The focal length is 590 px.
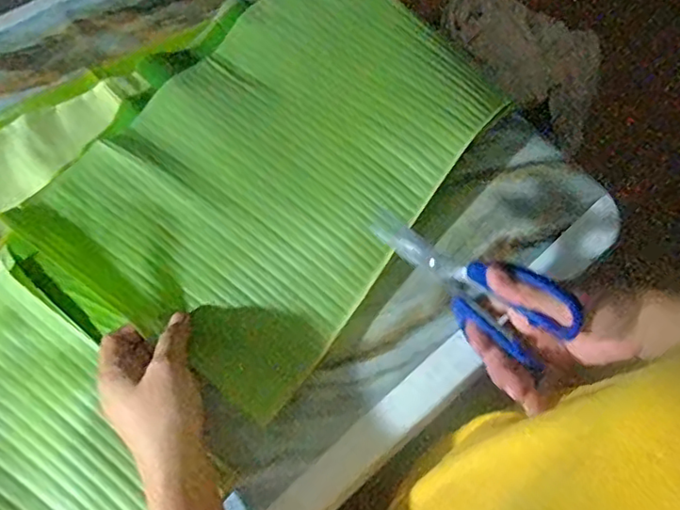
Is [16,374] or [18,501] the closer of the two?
[18,501]

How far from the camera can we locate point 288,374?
18.55 inches

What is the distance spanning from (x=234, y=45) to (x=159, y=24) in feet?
0.295

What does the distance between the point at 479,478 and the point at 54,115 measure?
50.8 cm

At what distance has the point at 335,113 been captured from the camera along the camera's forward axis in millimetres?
556

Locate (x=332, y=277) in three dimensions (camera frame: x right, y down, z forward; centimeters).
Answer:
(-0.4, 1.7, 49.5)

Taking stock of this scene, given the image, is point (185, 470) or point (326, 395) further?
point (326, 395)

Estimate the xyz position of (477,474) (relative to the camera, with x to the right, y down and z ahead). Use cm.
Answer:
(8.8, 13.9, 38.2)

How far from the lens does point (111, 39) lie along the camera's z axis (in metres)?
0.628

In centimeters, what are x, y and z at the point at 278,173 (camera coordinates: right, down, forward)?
(-5.3, -7.4, 53.5)

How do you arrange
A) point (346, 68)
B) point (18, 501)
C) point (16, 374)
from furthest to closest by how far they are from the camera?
point (346, 68) → point (16, 374) → point (18, 501)

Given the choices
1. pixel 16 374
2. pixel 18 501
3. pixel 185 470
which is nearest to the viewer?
pixel 185 470

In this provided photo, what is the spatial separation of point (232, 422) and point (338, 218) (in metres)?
0.181

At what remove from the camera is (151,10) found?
0.639 metres

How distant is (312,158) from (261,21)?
0.589ft

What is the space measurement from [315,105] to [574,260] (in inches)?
10.93

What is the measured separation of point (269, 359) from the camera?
47.4cm

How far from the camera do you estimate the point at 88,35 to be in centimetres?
63.3

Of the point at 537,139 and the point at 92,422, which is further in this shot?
the point at 537,139

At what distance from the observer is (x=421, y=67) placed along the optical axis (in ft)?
1.829

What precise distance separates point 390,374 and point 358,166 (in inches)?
7.17

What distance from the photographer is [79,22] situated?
64.2 centimetres

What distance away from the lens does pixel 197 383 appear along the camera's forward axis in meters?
0.439
